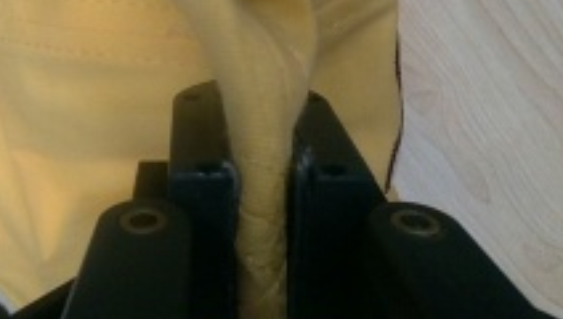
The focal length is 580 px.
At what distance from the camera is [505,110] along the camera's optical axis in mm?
300

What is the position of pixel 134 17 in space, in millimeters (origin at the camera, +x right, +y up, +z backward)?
(-32, 31, -119)

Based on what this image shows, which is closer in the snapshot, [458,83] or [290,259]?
[290,259]

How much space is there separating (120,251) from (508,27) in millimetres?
277

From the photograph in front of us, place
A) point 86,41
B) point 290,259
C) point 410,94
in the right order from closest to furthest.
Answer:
1. point 290,259
2. point 86,41
3. point 410,94

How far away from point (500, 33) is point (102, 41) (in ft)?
0.75

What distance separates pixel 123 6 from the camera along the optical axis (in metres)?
0.12

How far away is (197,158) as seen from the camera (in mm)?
81

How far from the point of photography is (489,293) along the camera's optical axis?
0.212 feet

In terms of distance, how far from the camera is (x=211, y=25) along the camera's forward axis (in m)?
0.09

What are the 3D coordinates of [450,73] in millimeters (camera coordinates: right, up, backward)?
(79, 42, -289)

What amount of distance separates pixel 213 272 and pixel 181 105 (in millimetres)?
30

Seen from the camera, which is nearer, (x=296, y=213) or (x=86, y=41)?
(x=296, y=213)

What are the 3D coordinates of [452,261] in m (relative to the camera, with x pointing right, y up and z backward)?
(0.019, -0.011, -0.069)

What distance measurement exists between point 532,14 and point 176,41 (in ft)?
0.79

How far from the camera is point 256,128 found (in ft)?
0.28

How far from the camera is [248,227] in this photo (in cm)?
8.5

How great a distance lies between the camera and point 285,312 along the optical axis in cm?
8.9

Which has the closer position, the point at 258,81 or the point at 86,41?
the point at 258,81

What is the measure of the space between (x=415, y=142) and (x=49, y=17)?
0.643 ft

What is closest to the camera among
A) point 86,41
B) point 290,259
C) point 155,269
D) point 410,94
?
point 155,269

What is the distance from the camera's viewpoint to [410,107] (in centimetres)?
28.2
